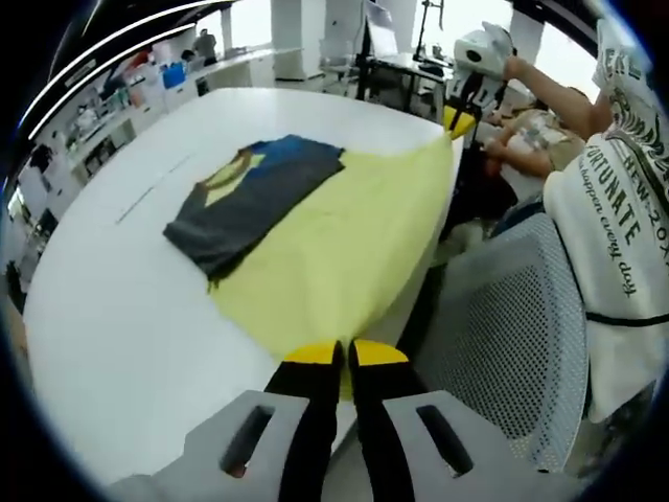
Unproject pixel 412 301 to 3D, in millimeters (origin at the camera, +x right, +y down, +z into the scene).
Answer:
(79, 63, 244)

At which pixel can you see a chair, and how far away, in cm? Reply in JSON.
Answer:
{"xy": [502, 335], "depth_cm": 14.0}

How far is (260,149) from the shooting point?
407mm

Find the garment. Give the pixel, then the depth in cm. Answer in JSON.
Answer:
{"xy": [324, 235], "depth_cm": 27.6}

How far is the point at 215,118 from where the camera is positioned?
1.817 feet

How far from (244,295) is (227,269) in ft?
0.15

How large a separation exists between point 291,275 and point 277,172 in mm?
207

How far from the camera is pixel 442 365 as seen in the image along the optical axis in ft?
0.60

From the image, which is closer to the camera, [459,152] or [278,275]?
[278,275]

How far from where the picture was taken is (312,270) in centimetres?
24.8

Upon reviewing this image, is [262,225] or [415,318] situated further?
[262,225]

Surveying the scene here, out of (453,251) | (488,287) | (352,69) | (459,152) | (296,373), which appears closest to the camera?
(296,373)

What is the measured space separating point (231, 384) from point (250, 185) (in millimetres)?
301

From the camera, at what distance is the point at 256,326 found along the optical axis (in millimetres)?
219

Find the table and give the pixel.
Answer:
(115, 314)

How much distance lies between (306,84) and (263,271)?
4.02 metres

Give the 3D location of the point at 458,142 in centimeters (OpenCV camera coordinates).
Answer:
(30.7, -28.1, 49.5)

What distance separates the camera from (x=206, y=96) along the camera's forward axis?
0.76 metres

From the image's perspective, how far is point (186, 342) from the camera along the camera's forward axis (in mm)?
199

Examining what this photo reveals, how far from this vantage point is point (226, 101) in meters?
0.66
